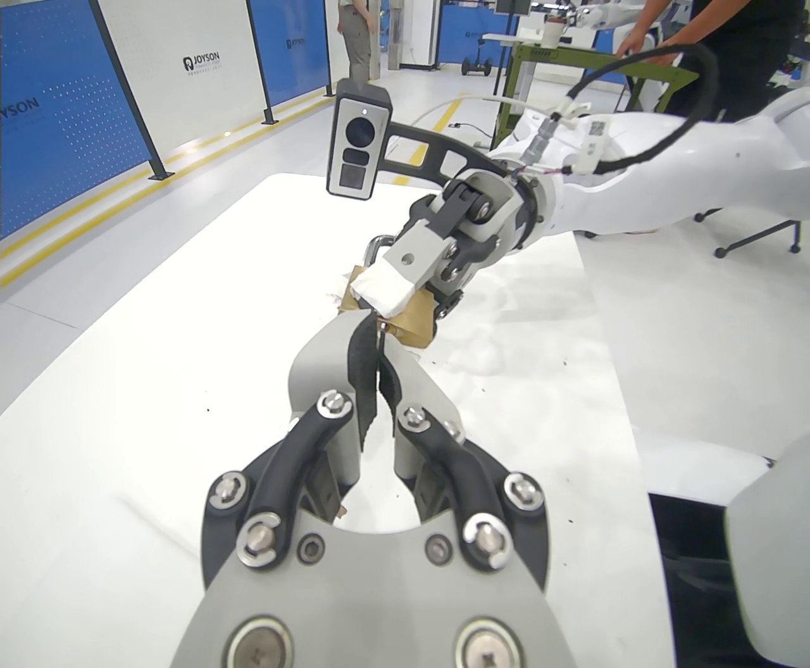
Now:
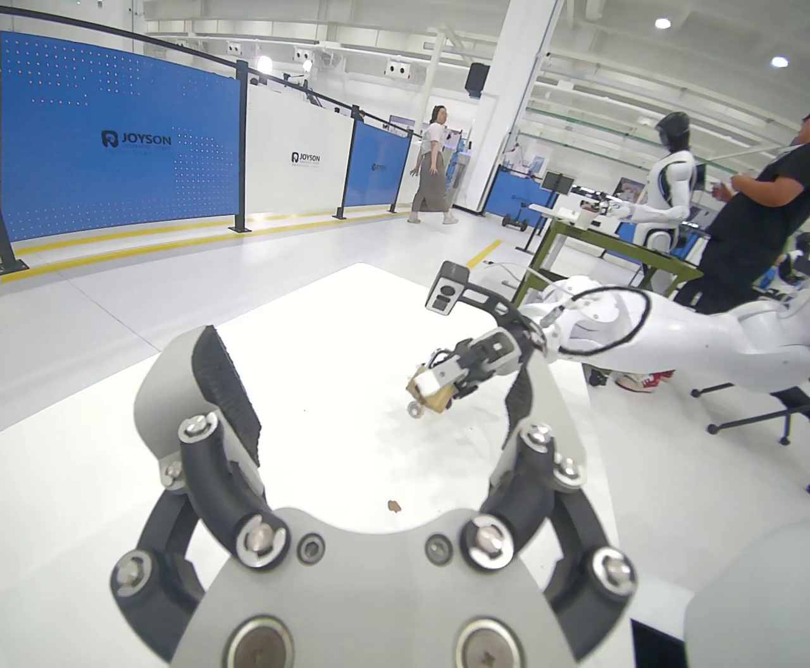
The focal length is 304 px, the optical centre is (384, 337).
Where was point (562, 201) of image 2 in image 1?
[523, 22]
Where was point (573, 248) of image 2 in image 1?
[545, 81]
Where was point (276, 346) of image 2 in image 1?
[167, 326]
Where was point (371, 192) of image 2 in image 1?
[298, 78]
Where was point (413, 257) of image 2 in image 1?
hidden
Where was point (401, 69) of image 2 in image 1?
out of view
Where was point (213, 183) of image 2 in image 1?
[108, 131]
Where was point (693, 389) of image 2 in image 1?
[696, 214]
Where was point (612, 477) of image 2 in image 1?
[619, 331]
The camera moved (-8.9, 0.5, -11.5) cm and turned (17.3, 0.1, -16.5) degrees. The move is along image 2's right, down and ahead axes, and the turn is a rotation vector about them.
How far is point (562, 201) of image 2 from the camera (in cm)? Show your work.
In image 1: (523, 22)
Lens distortion: too large to triangulate
Depth by eye ~ 398.1 cm
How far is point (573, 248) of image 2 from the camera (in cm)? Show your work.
In image 1: (545, 81)
Lens distortion: too large to triangulate
Depth by eye ~ 477.9 cm
